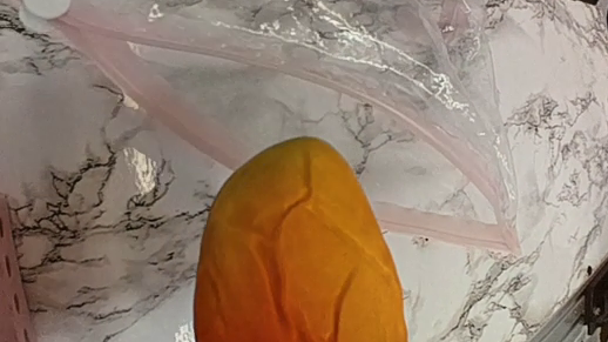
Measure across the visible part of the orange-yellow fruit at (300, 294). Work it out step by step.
Physical size ≈ 4.6 cm
Edges: (193, 303), (401, 287)
Apparent size = √((401 − 193)² + (303 − 287)²) = 209 px
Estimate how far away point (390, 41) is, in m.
0.244
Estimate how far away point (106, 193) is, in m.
0.159
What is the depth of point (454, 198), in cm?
26.4
